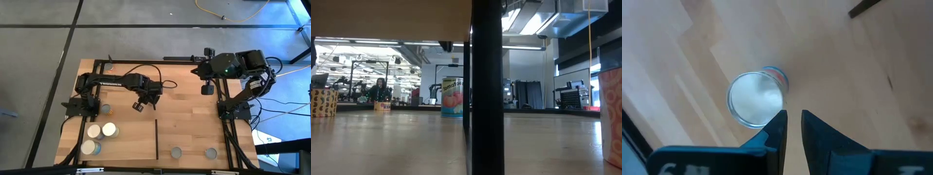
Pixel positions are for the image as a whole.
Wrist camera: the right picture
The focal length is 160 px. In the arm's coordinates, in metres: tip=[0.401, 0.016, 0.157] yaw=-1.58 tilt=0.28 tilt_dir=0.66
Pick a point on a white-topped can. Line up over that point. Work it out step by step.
White-topped can: at (755, 99)
Where the gripper would land: (801, 87)
Gap right in the image: about -0.049 m
Gap up in the image: about -0.002 m
Image right, in the arm's axes = (cos(yaw), sin(yaw)) = (cos(-1.58), sin(-1.58)) = (-0.009, -1.000)
Image up, in the arm's axes = (-sin(yaw), cos(yaw)) = (1.000, -0.009)
Move = gap right * image right + gap up * image up = -0.049 * (-0.009, -1.000) + (-0.002) * (1.000, -0.009) = (-0.002, 0.049) m
Goal = tip + move = (0.401, 0.016) + (-0.002, 0.049) = (0.399, 0.065) m
Distance to move = sqrt((-0.002)^2 + 0.049^2) = 0.049 m
Lined up before the move (within 0.02 m)? 0.049 >= 0.02, so no
